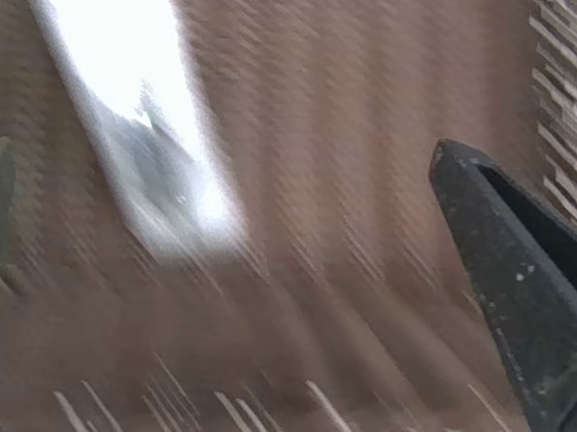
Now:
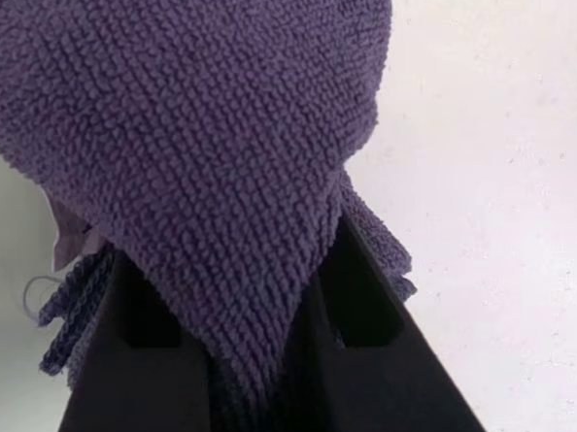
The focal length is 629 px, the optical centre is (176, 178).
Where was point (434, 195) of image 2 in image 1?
out of view
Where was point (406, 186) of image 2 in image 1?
out of view
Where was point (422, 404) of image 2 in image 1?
on the gripper
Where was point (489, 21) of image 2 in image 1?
out of view
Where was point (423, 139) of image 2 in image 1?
out of view
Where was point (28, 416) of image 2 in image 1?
out of view
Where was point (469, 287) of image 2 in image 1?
out of view
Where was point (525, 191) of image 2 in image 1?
out of view
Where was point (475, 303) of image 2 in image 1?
out of view
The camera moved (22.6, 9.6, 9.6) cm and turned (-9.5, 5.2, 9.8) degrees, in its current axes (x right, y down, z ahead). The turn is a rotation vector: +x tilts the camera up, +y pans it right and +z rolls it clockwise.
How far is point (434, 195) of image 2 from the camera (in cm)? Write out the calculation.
Match in image 1: out of view, so can't triangulate
Depth ≈ 17.3 cm
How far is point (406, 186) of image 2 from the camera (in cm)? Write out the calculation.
Match in image 1: out of view, so can't triangulate
Depth ≈ 17.2 cm
